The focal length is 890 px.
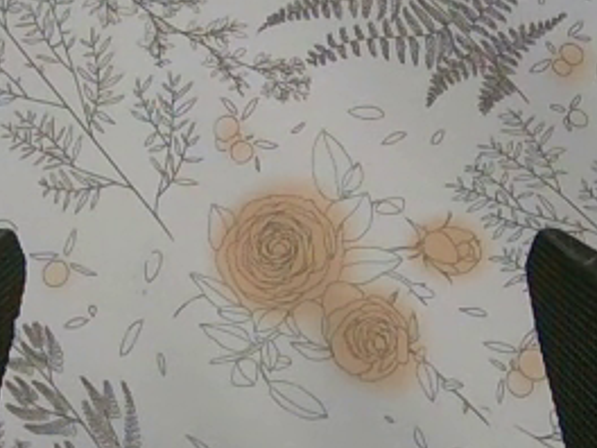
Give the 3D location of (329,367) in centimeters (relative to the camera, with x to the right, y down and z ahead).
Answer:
(1.0, 4.6, 29.2)

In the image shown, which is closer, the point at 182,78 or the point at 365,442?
the point at 365,442

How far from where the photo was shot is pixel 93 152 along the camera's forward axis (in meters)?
0.31

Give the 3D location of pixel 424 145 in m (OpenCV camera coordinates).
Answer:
(0.043, -0.027, 0.308)

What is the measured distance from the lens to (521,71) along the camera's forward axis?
0.31 metres

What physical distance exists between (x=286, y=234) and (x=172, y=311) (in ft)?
0.15

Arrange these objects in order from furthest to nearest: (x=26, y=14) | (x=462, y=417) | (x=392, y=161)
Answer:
(x=26, y=14)
(x=392, y=161)
(x=462, y=417)

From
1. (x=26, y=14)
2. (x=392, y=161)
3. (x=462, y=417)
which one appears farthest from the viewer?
(x=26, y=14)

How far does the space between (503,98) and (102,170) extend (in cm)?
14.3

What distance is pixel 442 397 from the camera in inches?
11.33

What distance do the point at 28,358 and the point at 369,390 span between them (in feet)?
0.37

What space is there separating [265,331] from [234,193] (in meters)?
0.05

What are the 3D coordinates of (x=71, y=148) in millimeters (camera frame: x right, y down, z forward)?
(-81, -27, 315)

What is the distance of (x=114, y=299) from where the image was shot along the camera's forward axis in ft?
0.99

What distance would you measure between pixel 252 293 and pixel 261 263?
1.0 cm

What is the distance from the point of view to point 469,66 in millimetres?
313

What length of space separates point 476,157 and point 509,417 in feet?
0.28

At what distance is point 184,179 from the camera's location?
0.31 meters

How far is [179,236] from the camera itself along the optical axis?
1.001 ft

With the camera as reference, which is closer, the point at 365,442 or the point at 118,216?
the point at 365,442

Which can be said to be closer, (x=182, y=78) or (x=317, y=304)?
(x=317, y=304)

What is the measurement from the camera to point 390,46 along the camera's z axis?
317mm

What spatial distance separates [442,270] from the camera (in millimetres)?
297
